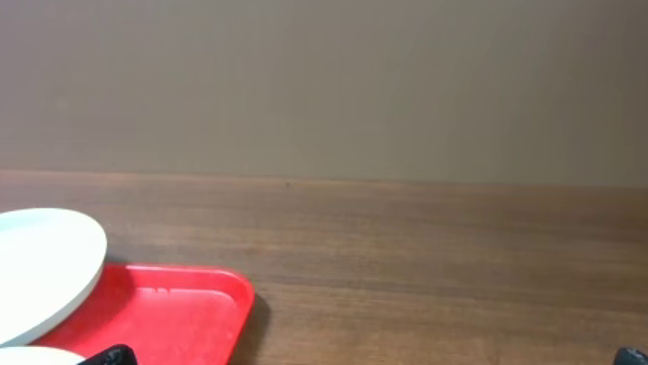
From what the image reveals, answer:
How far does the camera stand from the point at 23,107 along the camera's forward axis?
2.220 ft

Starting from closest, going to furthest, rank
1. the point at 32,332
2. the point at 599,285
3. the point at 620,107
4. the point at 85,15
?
1. the point at 32,332
2. the point at 599,285
3. the point at 620,107
4. the point at 85,15

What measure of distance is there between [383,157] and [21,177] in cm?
48.0

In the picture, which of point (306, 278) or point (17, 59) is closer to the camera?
point (306, 278)

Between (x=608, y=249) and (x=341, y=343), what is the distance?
28.0 cm

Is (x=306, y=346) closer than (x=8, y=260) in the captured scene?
Yes

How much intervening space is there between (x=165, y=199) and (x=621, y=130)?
0.54 meters

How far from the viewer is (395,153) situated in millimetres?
601

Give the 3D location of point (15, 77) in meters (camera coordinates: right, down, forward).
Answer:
(-0.387, -0.132, 0.660)

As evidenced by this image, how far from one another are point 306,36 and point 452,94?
180 mm

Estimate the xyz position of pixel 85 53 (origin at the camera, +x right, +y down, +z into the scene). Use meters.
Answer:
(-0.287, -0.156, 0.626)

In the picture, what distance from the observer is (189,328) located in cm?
38.1

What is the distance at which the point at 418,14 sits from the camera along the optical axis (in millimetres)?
527

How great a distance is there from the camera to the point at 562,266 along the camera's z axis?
0.43 metres

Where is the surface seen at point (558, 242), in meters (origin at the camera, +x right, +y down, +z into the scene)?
(0.232, 0.059, 0.461)

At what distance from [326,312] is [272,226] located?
0.15m

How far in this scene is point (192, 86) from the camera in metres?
0.62

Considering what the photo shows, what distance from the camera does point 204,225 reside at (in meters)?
0.54

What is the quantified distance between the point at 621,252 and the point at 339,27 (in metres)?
0.38

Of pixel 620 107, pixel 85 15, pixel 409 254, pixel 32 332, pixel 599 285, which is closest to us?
pixel 32 332

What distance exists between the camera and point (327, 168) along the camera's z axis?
0.63 m

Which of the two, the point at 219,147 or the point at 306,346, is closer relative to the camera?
the point at 306,346

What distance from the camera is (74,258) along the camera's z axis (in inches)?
17.56
